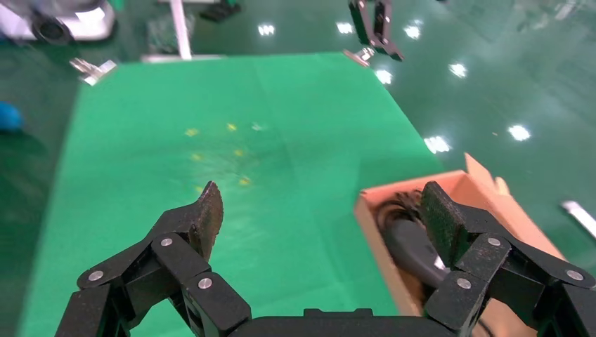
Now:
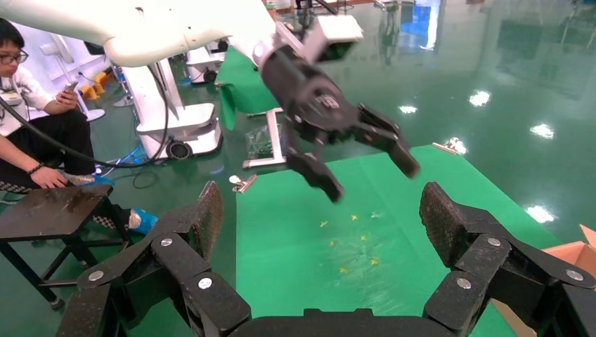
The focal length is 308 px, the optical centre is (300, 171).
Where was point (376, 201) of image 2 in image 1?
[264, 110]
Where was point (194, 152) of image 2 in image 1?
[74, 36]
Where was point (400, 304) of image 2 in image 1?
[262, 232]
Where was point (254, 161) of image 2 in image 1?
[154, 57]
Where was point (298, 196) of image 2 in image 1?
[166, 96]
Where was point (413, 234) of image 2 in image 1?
[297, 153]
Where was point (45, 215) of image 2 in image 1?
out of view
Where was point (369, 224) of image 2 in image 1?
[248, 136]
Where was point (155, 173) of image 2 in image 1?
[17, 57]
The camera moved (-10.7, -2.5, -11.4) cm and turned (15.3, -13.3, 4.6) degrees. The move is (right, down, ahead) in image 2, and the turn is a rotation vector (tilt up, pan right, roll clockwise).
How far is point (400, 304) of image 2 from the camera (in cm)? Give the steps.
In image 1: (262, 232)
Lens distortion: small
With the camera's turn undone = (262, 232) rotated by (-15.3, 13.3, -4.6) degrees = (343, 325)
Shift in x = 343 - 400 = -57 px
Pixels from centre = 343 - 300 = 43 px
Depth = (focal length × move right - pixels from centre × move ahead) / shift = (308 × (-10.7) - 43 × (-11.4)) / (-57) = (-3295.6 - (-490.2)) / (-57) = -2805.4 / (-57) = 49.2 cm
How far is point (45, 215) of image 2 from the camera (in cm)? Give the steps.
In image 1: out of view, so can't triangulate
Depth by eye ≈ 117.5 cm
